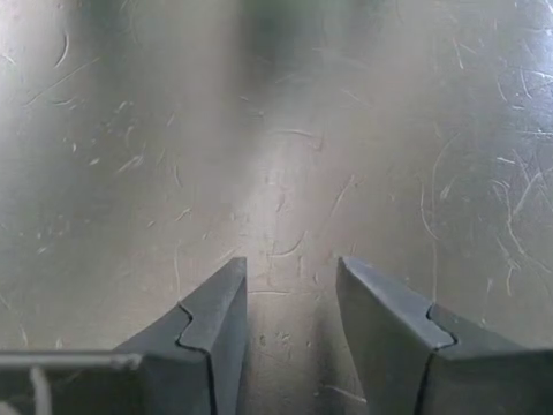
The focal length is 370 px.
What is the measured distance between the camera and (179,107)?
156mm

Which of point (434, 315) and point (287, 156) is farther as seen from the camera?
point (287, 156)

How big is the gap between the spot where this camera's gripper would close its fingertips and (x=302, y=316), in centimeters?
1.9

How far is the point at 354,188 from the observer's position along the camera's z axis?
14.3 cm

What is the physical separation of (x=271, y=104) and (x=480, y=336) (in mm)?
121

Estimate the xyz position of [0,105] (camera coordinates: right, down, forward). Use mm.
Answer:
(-116, -43, 151)

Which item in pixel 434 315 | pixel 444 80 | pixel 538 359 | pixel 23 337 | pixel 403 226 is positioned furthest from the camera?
pixel 444 80

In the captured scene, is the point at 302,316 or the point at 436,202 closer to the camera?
the point at 302,316

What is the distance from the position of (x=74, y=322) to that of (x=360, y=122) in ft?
0.424

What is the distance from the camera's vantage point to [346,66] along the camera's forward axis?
0.171 meters

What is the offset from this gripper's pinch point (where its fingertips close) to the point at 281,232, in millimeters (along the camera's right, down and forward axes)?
(-4, -11, 23)

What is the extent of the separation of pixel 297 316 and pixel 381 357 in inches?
1.83

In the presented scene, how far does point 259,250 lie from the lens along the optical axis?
0.129 metres

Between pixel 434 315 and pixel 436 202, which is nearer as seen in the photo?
pixel 434 315

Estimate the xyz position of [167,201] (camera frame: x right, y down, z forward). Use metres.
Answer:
(-0.040, -0.002, 0.135)

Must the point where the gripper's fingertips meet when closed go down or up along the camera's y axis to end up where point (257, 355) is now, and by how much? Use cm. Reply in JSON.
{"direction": "down", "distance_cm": 2.6}

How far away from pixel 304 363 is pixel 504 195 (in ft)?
0.325

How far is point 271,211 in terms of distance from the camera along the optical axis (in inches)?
5.36

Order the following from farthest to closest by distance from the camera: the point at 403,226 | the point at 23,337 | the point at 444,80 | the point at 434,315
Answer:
the point at 444,80 → the point at 403,226 → the point at 23,337 → the point at 434,315

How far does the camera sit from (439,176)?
0.148 m

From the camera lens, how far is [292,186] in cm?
14.1

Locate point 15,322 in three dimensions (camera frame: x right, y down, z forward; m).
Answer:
(-0.083, 0.036, 0.113)

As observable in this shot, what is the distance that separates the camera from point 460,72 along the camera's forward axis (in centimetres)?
17.2

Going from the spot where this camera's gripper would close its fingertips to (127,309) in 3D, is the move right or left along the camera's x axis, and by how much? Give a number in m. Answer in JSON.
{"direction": "left", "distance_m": 0.053}

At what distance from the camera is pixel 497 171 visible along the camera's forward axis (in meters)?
0.150

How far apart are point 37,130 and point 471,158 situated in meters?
0.175

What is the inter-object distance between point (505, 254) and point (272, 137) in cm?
9.6
